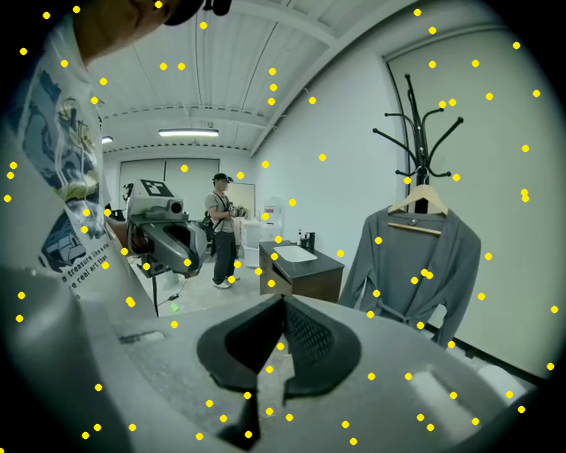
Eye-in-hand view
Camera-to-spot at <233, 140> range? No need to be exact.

3.5 metres.

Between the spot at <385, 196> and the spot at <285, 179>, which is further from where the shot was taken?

The spot at <285, 179>.

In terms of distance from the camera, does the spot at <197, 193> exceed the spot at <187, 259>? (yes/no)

Yes.

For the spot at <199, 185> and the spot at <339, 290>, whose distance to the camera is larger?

The spot at <199, 185>.

